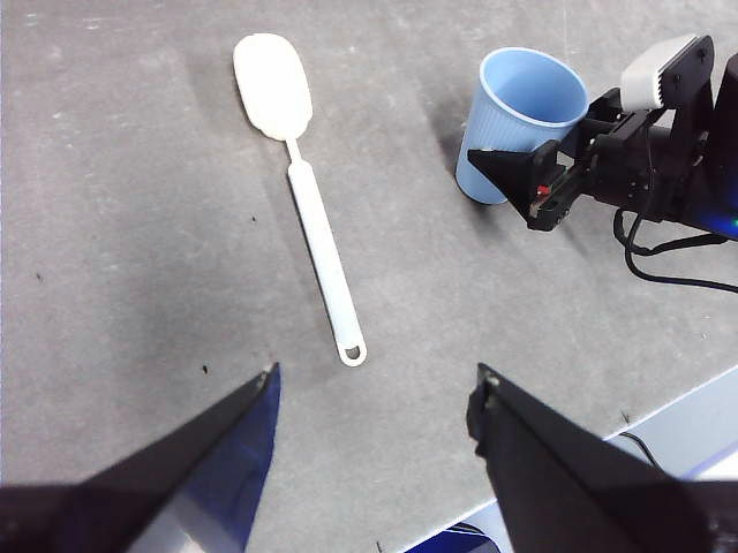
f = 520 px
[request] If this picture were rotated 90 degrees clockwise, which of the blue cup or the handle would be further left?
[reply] The handle.
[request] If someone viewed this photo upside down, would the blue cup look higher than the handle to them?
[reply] No.
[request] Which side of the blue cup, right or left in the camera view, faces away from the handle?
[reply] Right.
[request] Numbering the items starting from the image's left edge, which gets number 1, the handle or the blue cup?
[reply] The handle.
